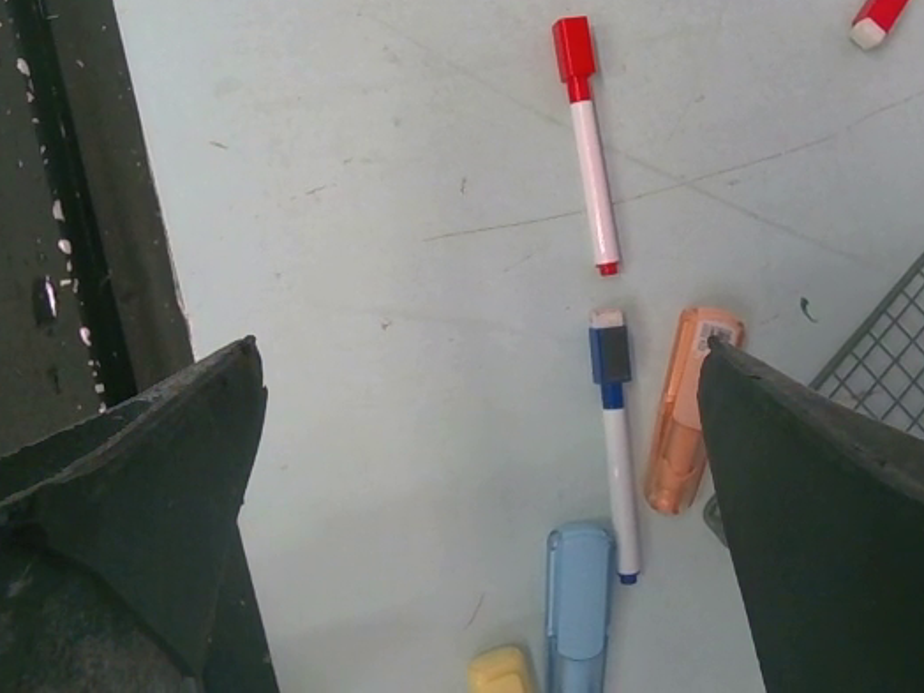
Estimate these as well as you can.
Which way should the gripper move sideways to bump into the orange highlighter seen at (676, 468), left or right, from the camera's view?
right

From the camera's own point of view, is the orange highlighter seen at (676, 468) toward its right or left?
right

